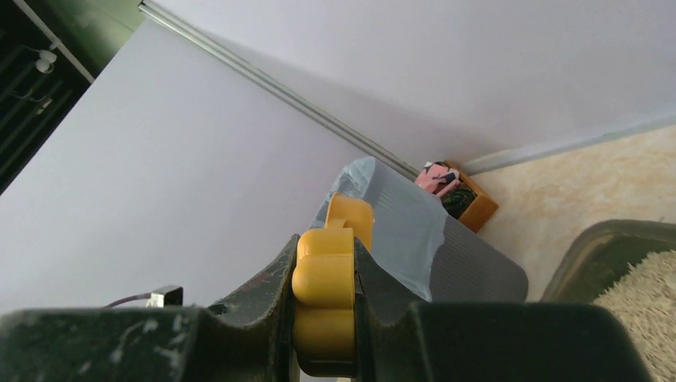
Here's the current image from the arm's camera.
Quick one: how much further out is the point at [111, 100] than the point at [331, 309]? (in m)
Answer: 0.77
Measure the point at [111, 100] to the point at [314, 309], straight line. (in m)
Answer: 1.00
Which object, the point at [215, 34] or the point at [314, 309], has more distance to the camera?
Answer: point at [215, 34]
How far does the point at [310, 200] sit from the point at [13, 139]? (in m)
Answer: 2.23
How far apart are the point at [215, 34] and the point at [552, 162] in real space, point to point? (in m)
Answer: 0.85
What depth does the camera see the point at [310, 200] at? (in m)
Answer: 0.99
